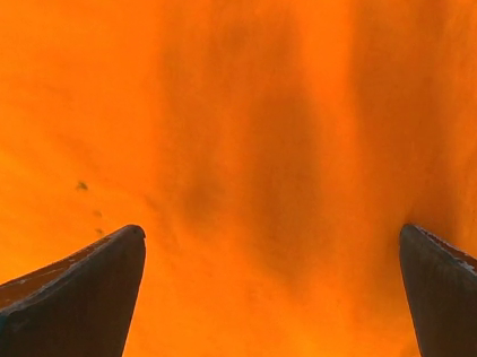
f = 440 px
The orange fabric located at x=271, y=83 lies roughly 5.1cm from the fingertips.
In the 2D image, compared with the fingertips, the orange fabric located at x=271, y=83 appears higher.
